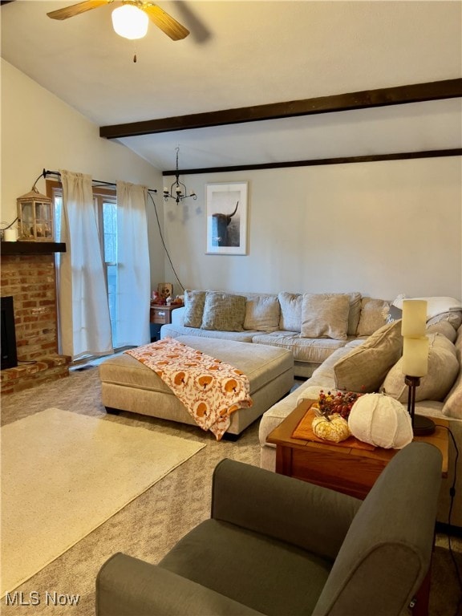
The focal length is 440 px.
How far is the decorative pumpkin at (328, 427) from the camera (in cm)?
177.8
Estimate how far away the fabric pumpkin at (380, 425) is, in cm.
167.1
